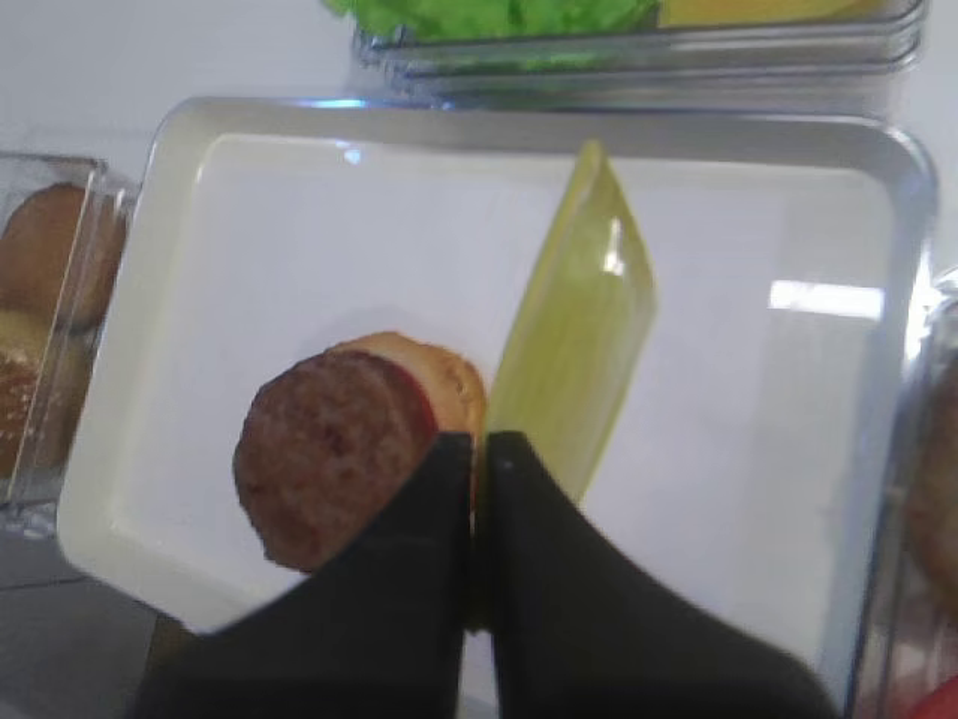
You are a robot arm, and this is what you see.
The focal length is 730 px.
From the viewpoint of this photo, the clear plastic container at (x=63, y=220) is 40 cm away.
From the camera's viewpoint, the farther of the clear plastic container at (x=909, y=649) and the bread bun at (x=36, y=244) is the bread bun.
